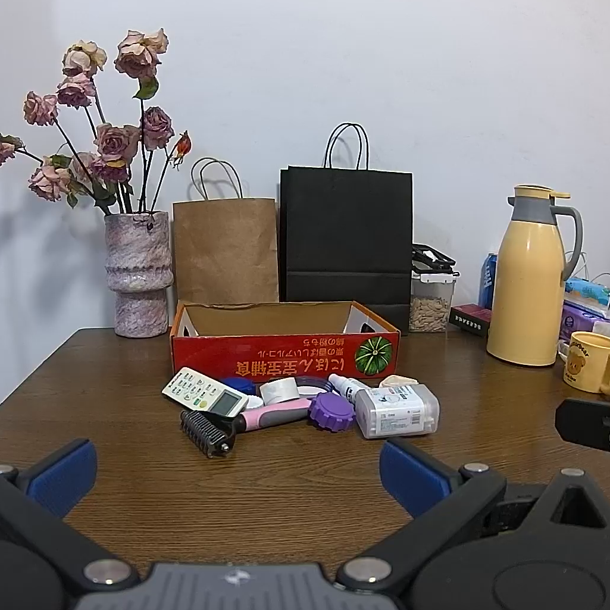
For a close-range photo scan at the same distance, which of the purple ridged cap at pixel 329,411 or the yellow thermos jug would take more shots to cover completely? The yellow thermos jug.
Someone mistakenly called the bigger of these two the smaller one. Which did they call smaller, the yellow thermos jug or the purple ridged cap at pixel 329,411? The yellow thermos jug.
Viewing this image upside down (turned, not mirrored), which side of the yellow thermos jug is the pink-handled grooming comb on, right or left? Right.
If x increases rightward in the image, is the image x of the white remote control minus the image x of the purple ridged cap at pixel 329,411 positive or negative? Negative.
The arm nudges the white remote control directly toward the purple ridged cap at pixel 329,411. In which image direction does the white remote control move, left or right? Right.
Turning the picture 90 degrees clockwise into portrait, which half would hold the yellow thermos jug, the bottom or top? Bottom.
